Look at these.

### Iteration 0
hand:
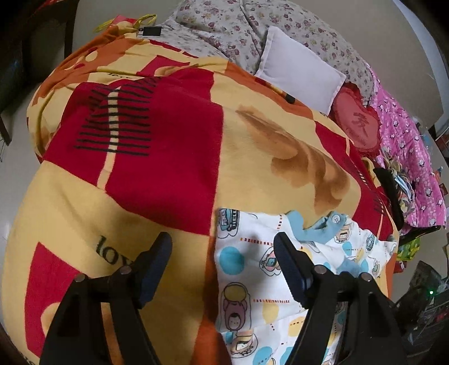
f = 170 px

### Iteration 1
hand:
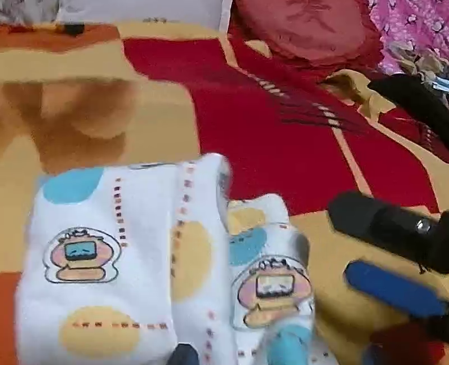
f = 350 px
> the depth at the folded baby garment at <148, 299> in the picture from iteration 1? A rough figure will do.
~12 cm
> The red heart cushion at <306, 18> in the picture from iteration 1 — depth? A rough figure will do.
~74 cm
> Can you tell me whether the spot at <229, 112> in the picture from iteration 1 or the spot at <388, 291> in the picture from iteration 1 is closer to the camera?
the spot at <388, 291> in the picture from iteration 1
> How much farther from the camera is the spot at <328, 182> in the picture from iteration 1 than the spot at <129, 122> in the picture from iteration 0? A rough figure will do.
11 cm
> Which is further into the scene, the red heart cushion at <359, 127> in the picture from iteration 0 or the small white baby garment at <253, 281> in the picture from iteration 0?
the red heart cushion
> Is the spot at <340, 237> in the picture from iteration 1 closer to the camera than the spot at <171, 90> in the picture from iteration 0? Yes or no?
no
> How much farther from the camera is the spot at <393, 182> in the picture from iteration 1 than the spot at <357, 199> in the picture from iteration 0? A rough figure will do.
8 cm
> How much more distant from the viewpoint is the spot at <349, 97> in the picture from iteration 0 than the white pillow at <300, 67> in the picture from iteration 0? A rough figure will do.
~10 cm
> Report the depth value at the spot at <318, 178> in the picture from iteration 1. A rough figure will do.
~27 cm
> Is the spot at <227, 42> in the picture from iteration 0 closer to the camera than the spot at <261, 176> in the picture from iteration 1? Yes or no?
no
